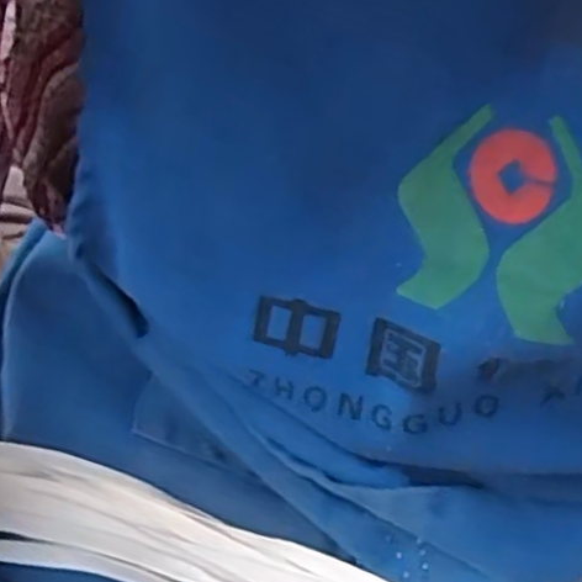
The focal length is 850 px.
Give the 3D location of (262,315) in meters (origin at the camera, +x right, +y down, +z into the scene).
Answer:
(-0.009, 0.008, 0.287)

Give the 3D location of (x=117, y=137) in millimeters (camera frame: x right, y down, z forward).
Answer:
(-52, -46, 271)

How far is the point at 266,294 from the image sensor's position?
0.284 metres

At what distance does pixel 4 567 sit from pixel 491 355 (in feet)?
0.610

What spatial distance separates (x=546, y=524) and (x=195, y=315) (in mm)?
143

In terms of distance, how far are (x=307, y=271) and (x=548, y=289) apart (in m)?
0.079

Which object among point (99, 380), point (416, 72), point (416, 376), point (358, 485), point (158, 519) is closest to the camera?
point (416, 72)

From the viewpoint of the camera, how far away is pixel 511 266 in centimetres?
23.6

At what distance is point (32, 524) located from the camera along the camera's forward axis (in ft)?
1.036

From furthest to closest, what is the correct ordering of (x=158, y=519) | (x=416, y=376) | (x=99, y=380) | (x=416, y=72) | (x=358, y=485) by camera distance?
(x=99, y=380)
(x=158, y=519)
(x=358, y=485)
(x=416, y=376)
(x=416, y=72)

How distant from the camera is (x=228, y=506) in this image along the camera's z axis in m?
0.336

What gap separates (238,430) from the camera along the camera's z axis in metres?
0.328

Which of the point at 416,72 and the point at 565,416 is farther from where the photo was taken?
the point at 565,416

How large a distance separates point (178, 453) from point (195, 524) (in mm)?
29

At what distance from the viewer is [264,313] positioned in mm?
287

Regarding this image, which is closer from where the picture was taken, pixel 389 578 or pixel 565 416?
pixel 565 416

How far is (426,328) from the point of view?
0.255m

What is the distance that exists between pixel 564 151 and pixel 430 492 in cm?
12.5

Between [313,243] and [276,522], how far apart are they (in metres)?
0.128

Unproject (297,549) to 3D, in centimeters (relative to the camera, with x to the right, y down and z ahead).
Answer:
(0.3, 10.2, 33.1)

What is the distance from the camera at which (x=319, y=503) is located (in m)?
0.321

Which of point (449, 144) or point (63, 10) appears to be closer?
point (449, 144)

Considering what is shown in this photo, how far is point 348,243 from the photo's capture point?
26.4 cm
